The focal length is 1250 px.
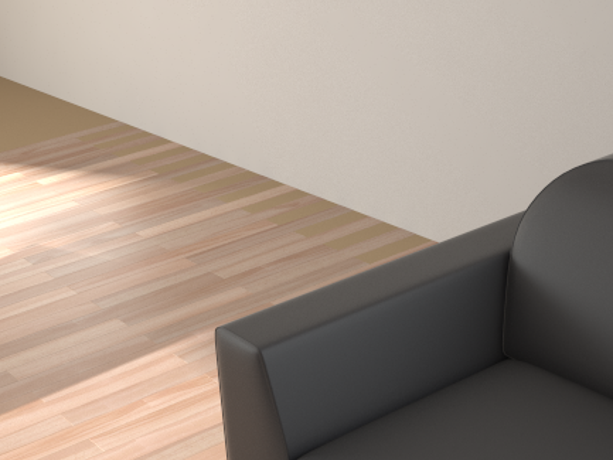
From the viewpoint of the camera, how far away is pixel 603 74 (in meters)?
3.53

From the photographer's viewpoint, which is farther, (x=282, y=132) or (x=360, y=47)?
(x=282, y=132)

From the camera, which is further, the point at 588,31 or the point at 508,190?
the point at 508,190

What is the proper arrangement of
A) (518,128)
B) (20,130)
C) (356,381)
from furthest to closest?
(20,130)
(518,128)
(356,381)

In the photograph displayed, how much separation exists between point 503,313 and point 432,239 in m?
1.79

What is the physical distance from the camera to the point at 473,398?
2375 millimetres

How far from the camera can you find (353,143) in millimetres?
4552

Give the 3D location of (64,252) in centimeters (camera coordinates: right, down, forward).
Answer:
(-87, 8, 447)

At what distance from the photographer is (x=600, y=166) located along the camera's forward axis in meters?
2.48

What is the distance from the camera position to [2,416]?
3388 millimetres

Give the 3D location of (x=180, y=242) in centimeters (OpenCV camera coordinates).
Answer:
(-45, 4, 448)

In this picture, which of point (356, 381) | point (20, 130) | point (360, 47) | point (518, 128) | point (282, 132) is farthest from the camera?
point (20, 130)

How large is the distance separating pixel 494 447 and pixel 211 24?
322cm

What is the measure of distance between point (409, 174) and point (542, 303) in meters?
1.91

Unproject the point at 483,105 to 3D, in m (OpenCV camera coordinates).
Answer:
(0.56, -0.40, 3.95)

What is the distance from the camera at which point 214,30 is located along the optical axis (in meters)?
5.10

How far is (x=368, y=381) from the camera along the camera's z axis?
7.75 ft

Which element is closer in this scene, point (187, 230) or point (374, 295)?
point (374, 295)

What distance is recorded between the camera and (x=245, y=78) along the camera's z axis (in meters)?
5.01

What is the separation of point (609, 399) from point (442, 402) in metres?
0.30

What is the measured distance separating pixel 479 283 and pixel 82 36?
399 centimetres

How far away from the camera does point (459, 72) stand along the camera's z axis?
3998 mm

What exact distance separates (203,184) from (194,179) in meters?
0.09
